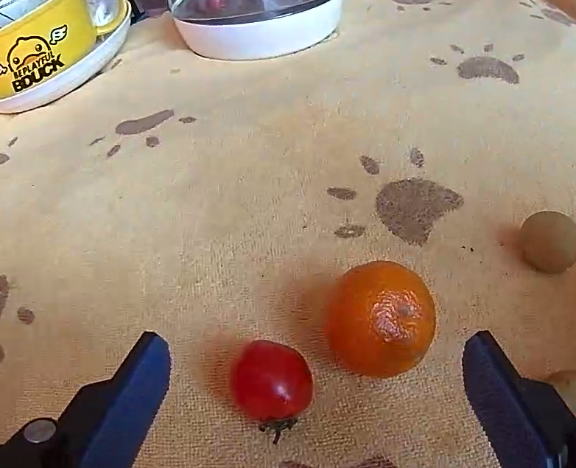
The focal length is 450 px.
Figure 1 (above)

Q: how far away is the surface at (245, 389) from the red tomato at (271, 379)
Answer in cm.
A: 1.0
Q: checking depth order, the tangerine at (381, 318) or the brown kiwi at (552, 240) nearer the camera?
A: tangerine
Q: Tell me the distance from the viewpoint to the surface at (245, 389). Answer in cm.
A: 14.0
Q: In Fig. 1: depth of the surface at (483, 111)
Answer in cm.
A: 25.7
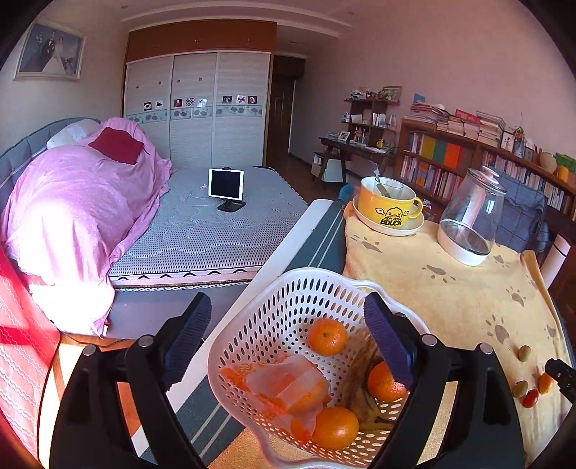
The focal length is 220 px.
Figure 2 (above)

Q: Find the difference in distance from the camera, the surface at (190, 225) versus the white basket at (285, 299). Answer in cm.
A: 87.9
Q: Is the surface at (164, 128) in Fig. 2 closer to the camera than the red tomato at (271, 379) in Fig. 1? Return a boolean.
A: false
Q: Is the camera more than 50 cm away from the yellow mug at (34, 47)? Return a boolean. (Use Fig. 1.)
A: false
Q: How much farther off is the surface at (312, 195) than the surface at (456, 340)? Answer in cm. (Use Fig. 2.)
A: 256.7
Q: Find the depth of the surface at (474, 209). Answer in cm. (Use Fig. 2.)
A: 40.7
